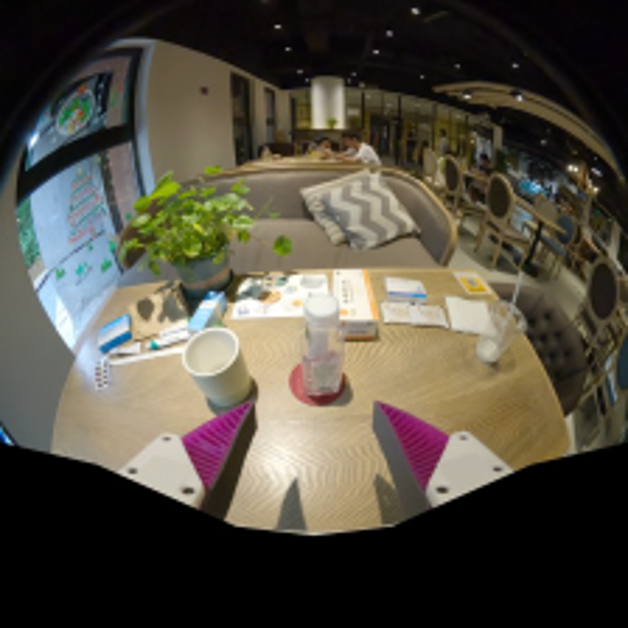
Q1. Camera-to-point (354, 396) range?
[A] 63.2 centimeters
[B] 36.4 centimeters
A1. B

Q2. Is it the case that point (304, 393) lies farther from the camera than point (410, 234)?
[A] Yes
[B] No
A2. B

Q3. between point (306, 520) and point (211, 365) which is further from camera
[A] point (306, 520)
[B] point (211, 365)
A3. B

Q4. How far back from the lens is point (483, 469)?
[A] 1.3 centimeters
[B] 13.8 centimeters
[C] 6.3 centimeters
[D] 2.9 centimeters
A4. C

Q5. Say how far point (354, 396) is from point (410, 234).
[A] 109.8 centimeters
[B] 46.3 centimeters
[C] 169.0 centimeters
[D] 71.3 centimeters
A5. A

Q6. Please compute the straight-line distance between point (270, 133) and point (306, 520).
[A] 593.8 centimeters
[B] 1037.6 centimeters
A6. A

Q7. How far does point (270, 133) lie from the point of view of this shot?
[A] 278.5 centimeters
[B] 426.6 centimeters
A7. B

Q8. Say how far point (211, 365) is from point (304, 393).
[A] 15.4 centimeters
[B] 10.6 centimeters
A8. A

